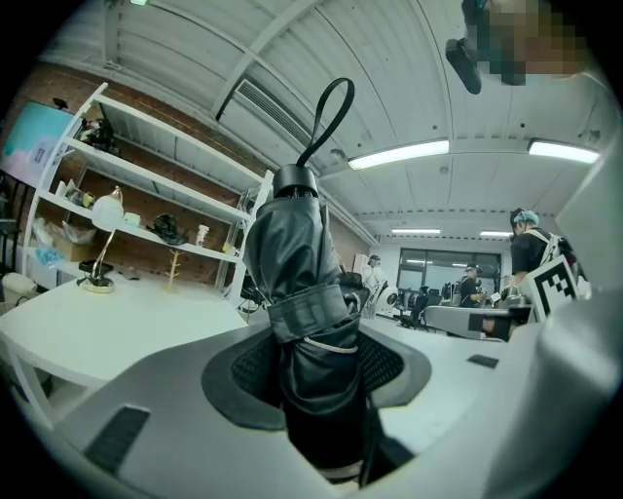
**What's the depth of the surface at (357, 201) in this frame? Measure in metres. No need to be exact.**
About 3.28 metres from the camera.

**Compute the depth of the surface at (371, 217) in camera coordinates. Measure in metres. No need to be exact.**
It's about 3.68 metres away.

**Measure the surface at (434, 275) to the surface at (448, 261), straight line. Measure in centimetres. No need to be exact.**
About 64 centimetres.

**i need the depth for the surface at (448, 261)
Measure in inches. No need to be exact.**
That's 149 inches.

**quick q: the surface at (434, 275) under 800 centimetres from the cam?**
yes

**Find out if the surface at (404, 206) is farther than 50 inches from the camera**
yes

